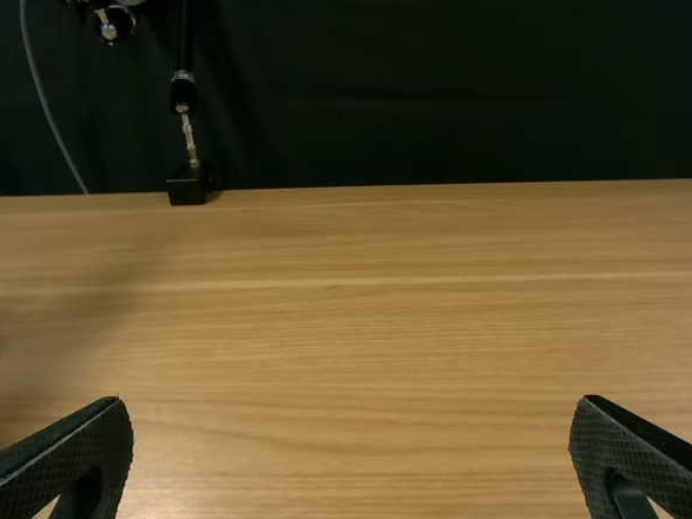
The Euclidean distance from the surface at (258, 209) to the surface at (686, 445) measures 21.0 in.
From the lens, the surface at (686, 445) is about 2.7 in away.
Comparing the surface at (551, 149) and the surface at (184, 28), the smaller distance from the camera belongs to the surface at (184, 28).
